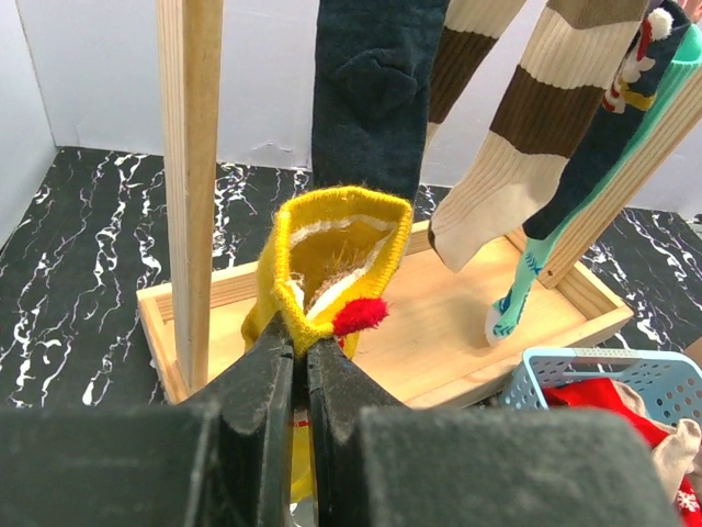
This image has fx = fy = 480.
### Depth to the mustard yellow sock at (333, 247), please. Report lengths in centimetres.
14.3 centimetres.

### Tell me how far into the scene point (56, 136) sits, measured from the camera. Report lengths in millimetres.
696 millimetres.

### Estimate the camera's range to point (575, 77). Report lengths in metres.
0.329 metres.

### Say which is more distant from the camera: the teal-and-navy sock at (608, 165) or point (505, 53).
Point (505, 53).

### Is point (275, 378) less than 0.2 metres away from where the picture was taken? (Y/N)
Y.

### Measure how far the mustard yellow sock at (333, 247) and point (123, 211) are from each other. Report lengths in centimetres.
58.4 centimetres.

